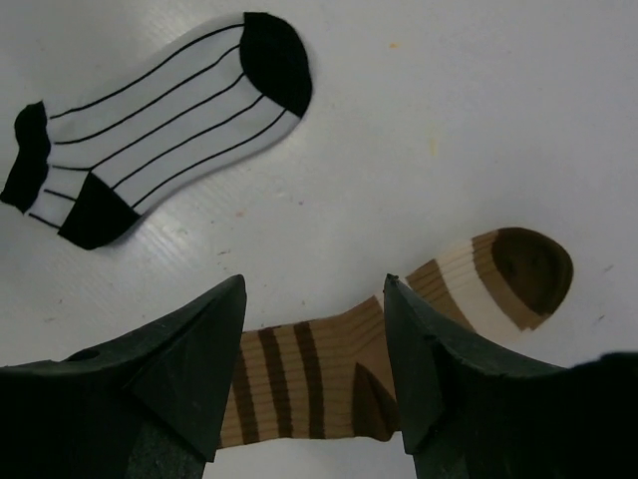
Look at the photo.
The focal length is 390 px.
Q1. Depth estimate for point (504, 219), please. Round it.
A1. 27 centimetres.

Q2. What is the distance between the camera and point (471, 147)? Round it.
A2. 26 centimetres.

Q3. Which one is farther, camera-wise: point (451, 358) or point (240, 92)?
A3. Point (240, 92).

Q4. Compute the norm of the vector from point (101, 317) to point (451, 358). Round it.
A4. 26 centimetres.

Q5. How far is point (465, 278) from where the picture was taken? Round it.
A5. 26 centimetres.

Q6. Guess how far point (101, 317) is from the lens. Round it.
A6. 26 centimetres.

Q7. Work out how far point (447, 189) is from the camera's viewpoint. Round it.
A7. 26 centimetres.

